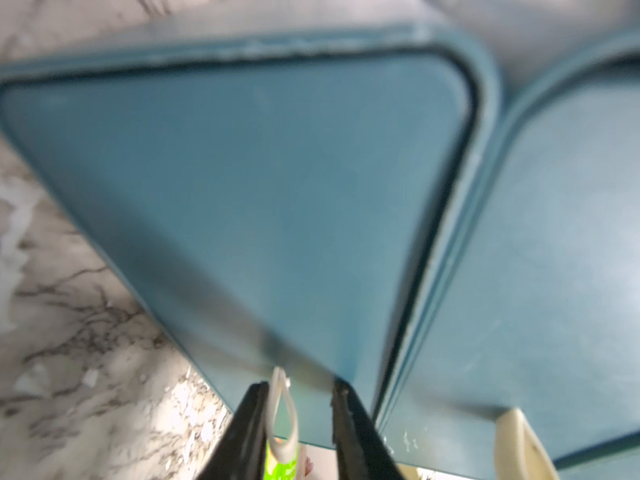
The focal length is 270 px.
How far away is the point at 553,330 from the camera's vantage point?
0.210 ft

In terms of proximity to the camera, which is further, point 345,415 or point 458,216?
point 345,415

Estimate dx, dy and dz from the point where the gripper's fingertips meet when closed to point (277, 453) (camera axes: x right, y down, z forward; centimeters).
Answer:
(-0.5, 0.6, -1.8)

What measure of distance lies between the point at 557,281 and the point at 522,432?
0.057m

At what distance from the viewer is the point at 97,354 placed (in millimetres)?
66

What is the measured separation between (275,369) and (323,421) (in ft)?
0.156

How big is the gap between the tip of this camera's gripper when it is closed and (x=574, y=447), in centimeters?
9.9

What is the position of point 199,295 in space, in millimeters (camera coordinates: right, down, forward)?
(-33, 14, 70)

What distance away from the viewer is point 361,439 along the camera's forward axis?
7.1 cm

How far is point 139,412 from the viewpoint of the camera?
82 mm

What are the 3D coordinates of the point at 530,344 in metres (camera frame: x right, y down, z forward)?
(0.050, 0.023, 0.068)

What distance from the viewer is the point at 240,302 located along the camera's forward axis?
0.230ft

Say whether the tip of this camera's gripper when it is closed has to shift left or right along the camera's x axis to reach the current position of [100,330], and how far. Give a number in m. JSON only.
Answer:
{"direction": "left", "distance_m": 0.051}

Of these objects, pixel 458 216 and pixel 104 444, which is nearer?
pixel 458 216

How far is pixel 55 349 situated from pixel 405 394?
0.098m

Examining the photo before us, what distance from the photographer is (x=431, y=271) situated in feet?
0.188

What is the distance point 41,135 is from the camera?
4.5 cm

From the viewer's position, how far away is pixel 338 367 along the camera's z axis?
0.282ft

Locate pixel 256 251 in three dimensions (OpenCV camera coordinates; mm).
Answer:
(-14, 2, 58)

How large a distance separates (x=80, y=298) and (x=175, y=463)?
8.2cm

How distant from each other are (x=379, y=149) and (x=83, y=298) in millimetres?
75

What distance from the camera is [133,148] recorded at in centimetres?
4.6

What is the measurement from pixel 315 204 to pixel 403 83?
0.022 meters

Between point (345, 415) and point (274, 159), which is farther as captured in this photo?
point (345, 415)
